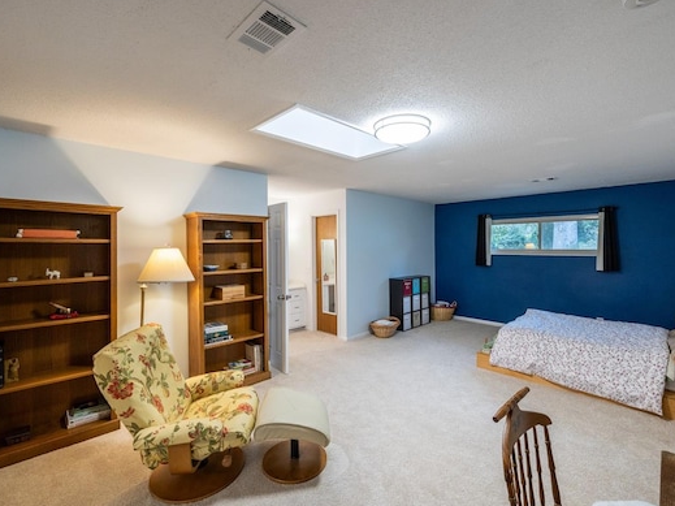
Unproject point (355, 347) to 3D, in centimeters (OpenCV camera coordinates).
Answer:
(26, 139, 486)

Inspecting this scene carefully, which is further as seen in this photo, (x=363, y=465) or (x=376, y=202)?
(x=376, y=202)

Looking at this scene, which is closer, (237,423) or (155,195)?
(237,423)

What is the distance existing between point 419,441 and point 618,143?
10.0 feet

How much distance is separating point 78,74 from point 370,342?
177 inches

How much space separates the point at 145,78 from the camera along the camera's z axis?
1.78 meters

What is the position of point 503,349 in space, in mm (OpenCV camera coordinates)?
(1928, 1114, 3859)

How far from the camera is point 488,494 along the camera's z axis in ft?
6.54

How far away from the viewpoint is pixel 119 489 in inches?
81.3

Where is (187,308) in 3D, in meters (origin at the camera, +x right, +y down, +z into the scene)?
(-1.55, 0.58, 3.44)

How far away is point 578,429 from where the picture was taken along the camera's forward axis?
2709 millimetres

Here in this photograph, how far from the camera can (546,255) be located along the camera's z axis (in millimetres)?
5618

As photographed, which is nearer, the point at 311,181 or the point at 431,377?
the point at 431,377

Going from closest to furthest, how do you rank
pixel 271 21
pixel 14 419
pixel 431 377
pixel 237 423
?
pixel 271 21 < pixel 237 423 < pixel 14 419 < pixel 431 377

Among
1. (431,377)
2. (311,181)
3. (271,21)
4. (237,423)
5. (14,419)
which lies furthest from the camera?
(311,181)

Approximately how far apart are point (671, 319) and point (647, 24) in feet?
16.3

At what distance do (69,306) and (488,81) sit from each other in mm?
3515

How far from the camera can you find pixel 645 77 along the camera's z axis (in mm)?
1783

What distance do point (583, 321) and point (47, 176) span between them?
5913mm

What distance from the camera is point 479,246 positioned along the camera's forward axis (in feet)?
20.7

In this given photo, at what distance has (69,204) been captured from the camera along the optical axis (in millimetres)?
2500

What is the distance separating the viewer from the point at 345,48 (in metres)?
1.53

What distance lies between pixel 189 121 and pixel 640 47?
8.49 feet
